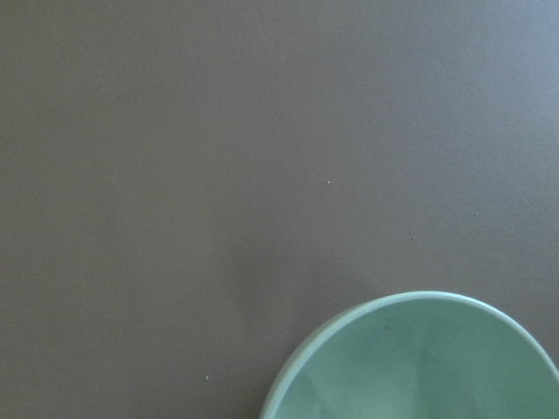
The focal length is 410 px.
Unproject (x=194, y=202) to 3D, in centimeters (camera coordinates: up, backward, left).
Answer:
(0.5, -19.9, 4.2)

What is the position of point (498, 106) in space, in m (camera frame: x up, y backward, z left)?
(0.063, -0.241, -0.130)

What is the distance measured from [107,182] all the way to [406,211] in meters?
0.154

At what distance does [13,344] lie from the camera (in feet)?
0.580

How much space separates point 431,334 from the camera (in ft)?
0.629

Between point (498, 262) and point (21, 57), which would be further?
point (498, 262)

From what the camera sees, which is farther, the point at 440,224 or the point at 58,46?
the point at 440,224

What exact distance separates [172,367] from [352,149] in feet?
0.464

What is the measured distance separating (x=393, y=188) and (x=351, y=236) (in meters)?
0.036

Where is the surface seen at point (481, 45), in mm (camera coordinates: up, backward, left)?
(100, -243, -121)

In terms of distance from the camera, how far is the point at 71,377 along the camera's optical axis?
0.180m

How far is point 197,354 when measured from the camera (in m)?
0.192

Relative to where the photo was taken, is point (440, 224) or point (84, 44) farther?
point (440, 224)

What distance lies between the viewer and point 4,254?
180mm

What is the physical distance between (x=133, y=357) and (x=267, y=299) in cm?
6.7

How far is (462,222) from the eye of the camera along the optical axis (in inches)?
8.95

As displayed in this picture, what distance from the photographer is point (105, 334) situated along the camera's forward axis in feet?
0.605

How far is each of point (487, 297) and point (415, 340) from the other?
59 mm

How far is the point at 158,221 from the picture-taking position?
7.66 inches

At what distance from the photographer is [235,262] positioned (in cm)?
20.0

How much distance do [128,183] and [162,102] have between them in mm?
44
